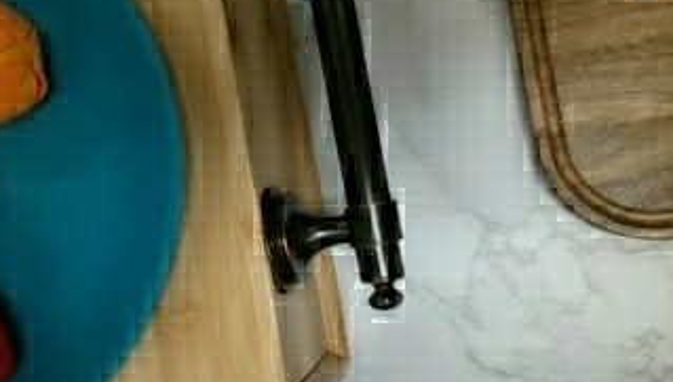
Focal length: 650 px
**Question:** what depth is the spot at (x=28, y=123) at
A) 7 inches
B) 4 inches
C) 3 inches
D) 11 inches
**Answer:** D

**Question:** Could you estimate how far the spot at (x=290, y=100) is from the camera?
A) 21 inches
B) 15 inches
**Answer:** B

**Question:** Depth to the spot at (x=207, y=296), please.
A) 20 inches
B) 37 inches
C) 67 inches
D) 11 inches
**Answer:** D

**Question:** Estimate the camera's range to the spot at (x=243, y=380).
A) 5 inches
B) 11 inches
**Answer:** B

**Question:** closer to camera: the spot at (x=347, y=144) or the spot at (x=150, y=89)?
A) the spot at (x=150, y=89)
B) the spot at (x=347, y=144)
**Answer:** A

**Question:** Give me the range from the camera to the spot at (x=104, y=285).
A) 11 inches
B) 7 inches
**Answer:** A

